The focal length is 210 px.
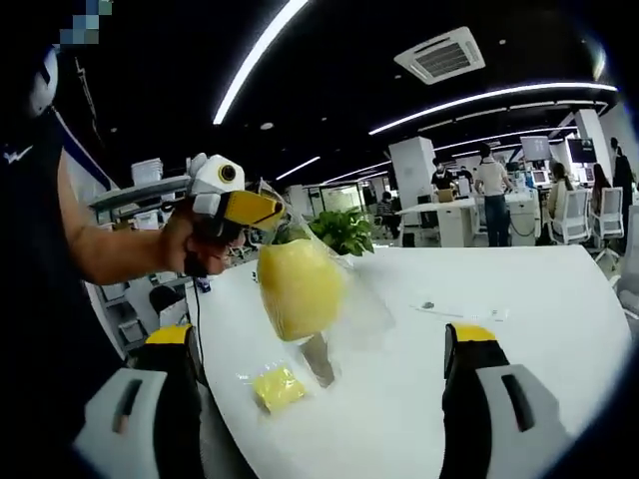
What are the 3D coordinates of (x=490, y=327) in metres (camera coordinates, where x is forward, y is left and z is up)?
(0.341, -0.403, -0.219)

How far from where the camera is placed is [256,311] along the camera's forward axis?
0.78 meters

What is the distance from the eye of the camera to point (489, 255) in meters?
0.71

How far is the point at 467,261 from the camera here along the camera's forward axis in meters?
0.74

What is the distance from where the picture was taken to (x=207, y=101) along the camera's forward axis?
1.98 m

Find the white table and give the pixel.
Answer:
[540,298]

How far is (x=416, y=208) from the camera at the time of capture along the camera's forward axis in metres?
3.44

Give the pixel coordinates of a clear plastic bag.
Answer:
(358, 309)

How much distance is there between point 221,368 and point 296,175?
578.8 cm

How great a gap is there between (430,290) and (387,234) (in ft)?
14.53

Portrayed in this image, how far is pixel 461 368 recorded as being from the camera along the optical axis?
62 millimetres

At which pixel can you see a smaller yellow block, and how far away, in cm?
(278, 387), 31.7 cm

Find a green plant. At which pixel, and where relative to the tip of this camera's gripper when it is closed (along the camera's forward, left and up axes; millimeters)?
(343, 233), offset (720, -81, 68)

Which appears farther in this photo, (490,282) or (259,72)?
(259,72)

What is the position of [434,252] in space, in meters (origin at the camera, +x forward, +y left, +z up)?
(0.970, -0.586, -0.087)

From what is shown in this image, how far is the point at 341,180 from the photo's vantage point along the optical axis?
5702 millimetres

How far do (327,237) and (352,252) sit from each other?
5.12 inches

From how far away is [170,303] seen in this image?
1227 mm

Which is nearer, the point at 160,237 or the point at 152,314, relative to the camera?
the point at 160,237

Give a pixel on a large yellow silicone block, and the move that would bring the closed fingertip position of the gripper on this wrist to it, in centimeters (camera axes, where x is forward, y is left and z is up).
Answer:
(298, 283), offset (-0.2, 2.5, 2.6)

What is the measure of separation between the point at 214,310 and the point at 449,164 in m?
7.22

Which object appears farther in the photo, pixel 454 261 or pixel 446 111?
pixel 446 111
